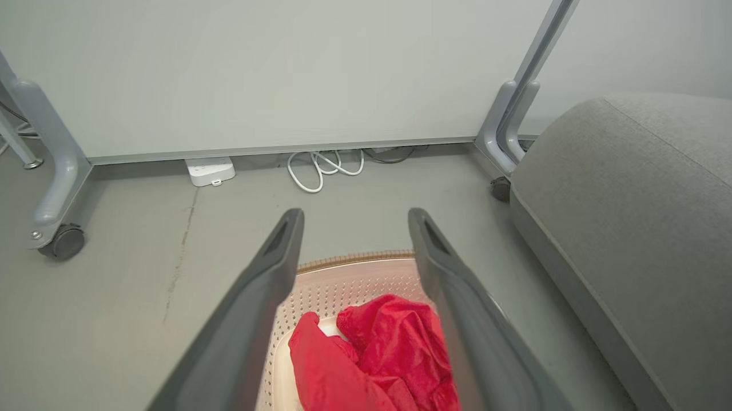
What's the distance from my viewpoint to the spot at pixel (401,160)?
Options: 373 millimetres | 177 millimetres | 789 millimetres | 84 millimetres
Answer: 789 millimetres
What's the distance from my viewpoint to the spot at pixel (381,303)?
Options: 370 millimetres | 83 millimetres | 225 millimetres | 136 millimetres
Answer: 370 millimetres
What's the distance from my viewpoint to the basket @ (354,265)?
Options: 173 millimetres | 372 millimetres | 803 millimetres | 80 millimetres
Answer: 372 millimetres
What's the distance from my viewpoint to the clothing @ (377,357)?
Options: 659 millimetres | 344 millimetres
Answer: 344 millimetres
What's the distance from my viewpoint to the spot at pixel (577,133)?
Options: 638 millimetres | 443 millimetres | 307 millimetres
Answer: 443 millimetres
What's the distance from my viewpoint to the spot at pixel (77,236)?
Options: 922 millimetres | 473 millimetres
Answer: 473 millimetres
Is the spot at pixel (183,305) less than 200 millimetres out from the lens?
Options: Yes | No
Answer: No
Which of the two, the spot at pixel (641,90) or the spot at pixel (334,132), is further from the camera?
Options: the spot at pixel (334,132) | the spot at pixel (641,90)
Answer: the spot at pixel (641,90)
